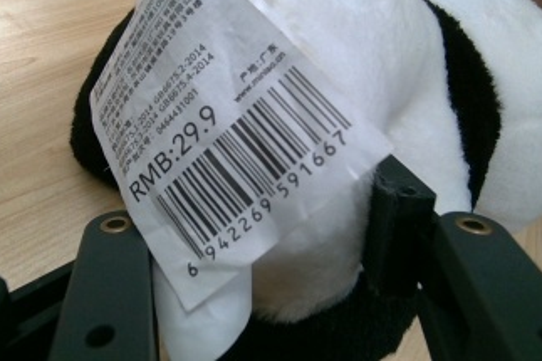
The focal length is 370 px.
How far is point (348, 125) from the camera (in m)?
0.061
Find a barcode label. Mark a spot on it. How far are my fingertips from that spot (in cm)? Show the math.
Where the fingertips would meet: at (265, 166), depth ~ 11.2 cm
Barcode label: at (255, 150), depth ~ 6.5 cm
Forward = object depth - fingertip depth = 6.5 - 11.2 = -4.7 cm
Right of the fingertips ~ -0.6 cm
Down from the fingertips ~ -0.4 cm
Distance = sqrt(forward**2 + right**2 + down**2) = sqrt((-4.7)**2 + (-0.6)**2 + (-0.4)**2) = 4.8 cm
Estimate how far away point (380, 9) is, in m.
0.079
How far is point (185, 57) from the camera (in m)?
0.069
